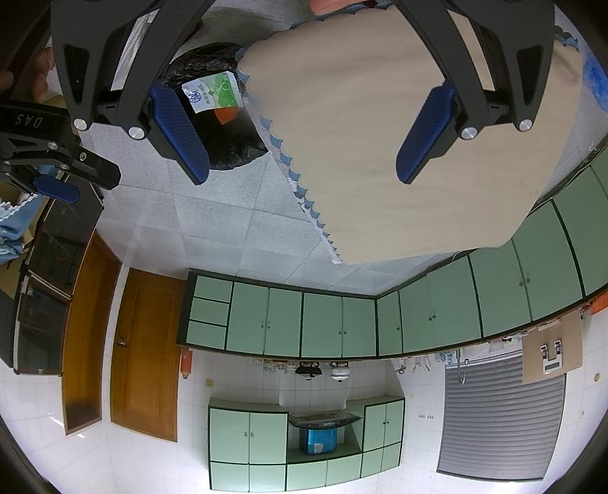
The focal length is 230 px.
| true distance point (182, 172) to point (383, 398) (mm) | 3273 |
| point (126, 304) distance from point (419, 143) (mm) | 3170 |
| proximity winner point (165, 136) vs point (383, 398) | point (165, 136) |
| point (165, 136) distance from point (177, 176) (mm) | 1201 |
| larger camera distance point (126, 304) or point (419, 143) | point (126, 304) |
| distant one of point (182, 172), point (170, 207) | point (170, 207) |
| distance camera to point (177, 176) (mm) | 1063 |
